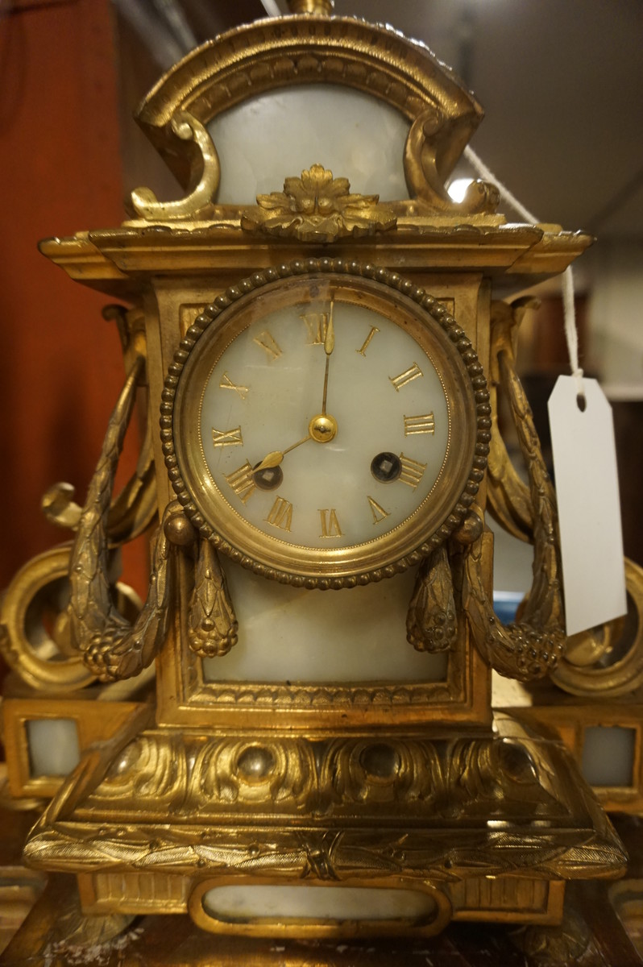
Is the gilt beaded border @ [358, 272]'s width bigger than 5 centimeters?
yep

The stepped plinth base @ [325, 832], length end to end?
Approximately 19 centimeters.

I need the width of the white alabaster clock dial @ [324, 425].
The white alabaster clock dial @ [324, 425]: about 10 centimeters.

Find the depth of the gilt beaded border @ [358, 272].
It's roughly 19 centimeters from the lens.

Judging from the image, how far is the white alabaster clock dial @ [324, 425] from the stepped plinth base @ [325, 832]?
I get 12 centimeters.

